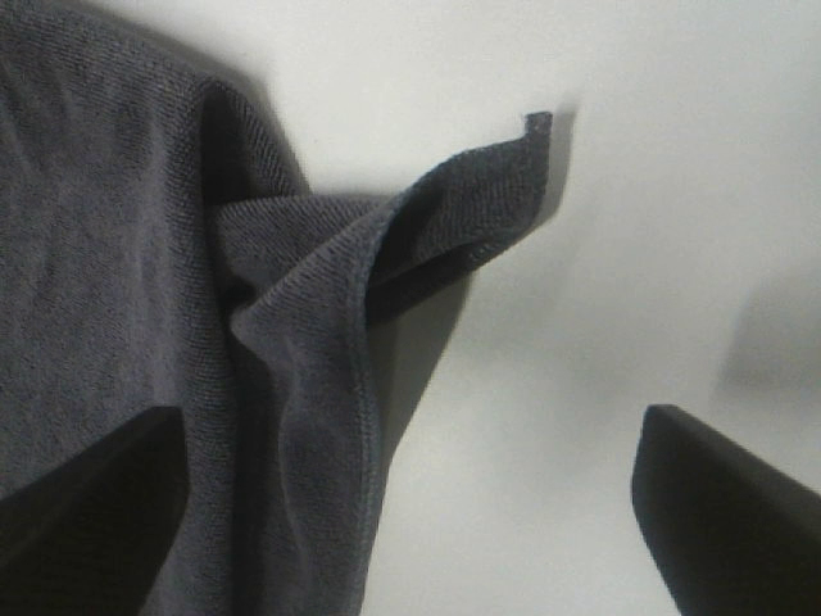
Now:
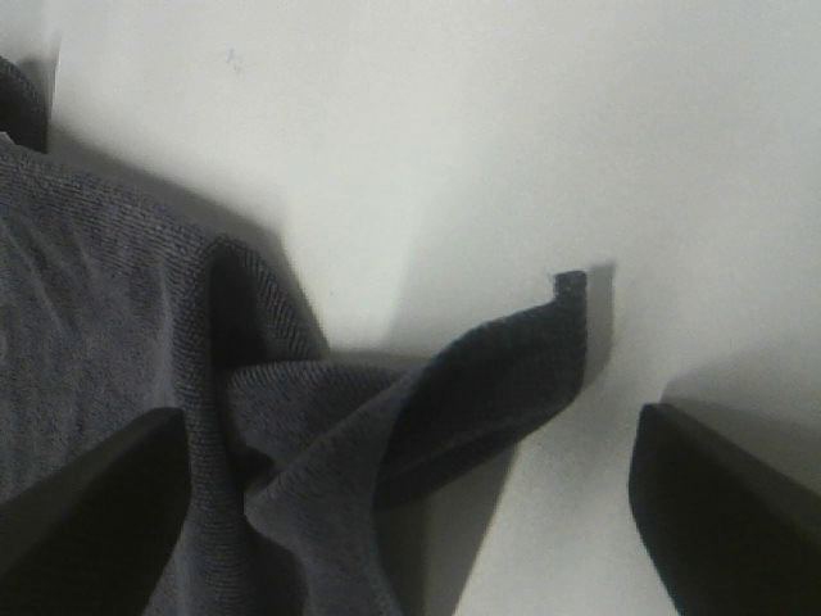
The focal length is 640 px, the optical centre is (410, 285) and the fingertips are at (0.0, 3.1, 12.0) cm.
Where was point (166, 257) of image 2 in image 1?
[158, 93]
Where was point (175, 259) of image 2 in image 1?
[168, 95]
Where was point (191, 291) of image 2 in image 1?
[185, 125]
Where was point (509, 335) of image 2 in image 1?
[485, 163]
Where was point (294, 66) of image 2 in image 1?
out of view
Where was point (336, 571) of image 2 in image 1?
[324, 362]
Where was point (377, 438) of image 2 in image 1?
[371, 243]
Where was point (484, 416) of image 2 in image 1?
[460, 230]
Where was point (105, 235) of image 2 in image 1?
[91, 72]
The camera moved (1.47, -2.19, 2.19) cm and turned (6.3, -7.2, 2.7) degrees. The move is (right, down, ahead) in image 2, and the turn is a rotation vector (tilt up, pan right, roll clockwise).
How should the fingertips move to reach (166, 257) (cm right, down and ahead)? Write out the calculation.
In image 1: (158, 93)
Lens distortion: small
Without the rotation = (158, 93) rotated by (-6.3, 7.2, -2.7) degrees = (245, 183)
Parallax in x = 245 − 166 = 79 px
Pixels from centre = 245 − 410 = -165 px
Depth = (focal length × move right − pixels from centre × move ahead) / parallax = (640 × 1.47 − (-165) × 2.19) / 79 = (940.8 − (-361.35)) / 79 = 1302.15 / 79 = 16.5 cm
Right of the camera = (x − centre x) × depth / focal length = (166 − 410) × 16.5 / 640 = -6.3 cm
Down from the camera = (y − centre y) × depth / focal length = (257 − 285) × 16.5 / 640 = -0.7 cm
Offset = (right, down, depth) − fingertips = (-6.3, -0.7, 16.5) − (0.0, 3.1, 12.0) = (-6.3, -3.8, 4.5) cm
Between the fingers? no
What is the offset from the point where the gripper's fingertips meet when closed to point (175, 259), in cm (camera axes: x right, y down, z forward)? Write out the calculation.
In image 1: (168, 95)
Lens distortion: small
Without the rotation = (168, 95) rotated by (-6.3, 7.2, -2.7) degrees = (254, 184)
Parallax in x = 254 − 175 = 79 px
Pixels from centre = 254 − 410 = -156 px
Depth = (focal length × move right − pixels from centre × move ahead) / parallax = (640 × 1.47 − (-156) × 2.19) / 79 = (940.8 − (-341.64)) / 79 = 1282.44 / 79 = 16.2 cm
Right of the camera = (x − centre x) × depth / focal length = (175 − 410) × 16.2 / 640 = -5.9 cm
Down from the camera = (y − centre y) × depth / focal length = (259 − 285) × 16.2 / 640 = -0.7 cm
Offset = (right, down, depth) − fingertips = (-5.9, -0.7, 16.2) − (0.0, 3.1, 12.0) = (-5.9, -3.8, 4.2) cm
Between the fingers? no
